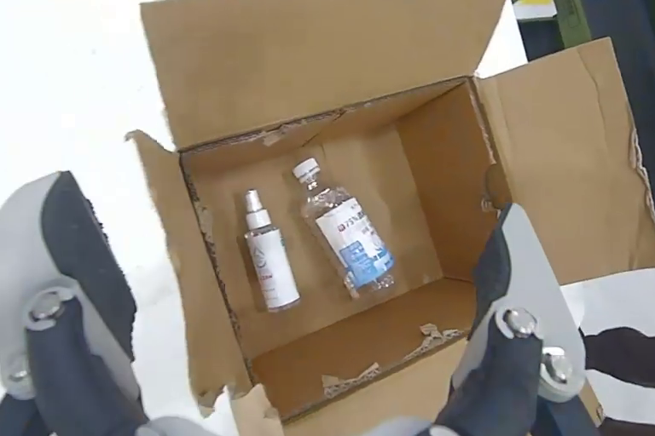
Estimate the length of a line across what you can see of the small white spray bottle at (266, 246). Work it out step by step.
Physical span ≈ 13.7 cm
Opposite edges: (250, 190), (284, 307)
Apparent span = √((284 − 250)² + (307 − 190)²) = 122 px
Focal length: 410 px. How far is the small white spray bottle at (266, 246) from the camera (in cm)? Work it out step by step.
Distance = focal length × physical span ÷ apparent span = 410 × 13.7 ÷ 122 = 46.0 cm
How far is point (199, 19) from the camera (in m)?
0.25
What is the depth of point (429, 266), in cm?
54.6
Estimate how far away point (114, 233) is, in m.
0.46
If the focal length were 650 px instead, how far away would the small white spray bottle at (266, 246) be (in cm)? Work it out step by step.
Distance = focal length × physical span ÷ apparent span = 650 × 13.7 ÷ 122 = 73.0 cm
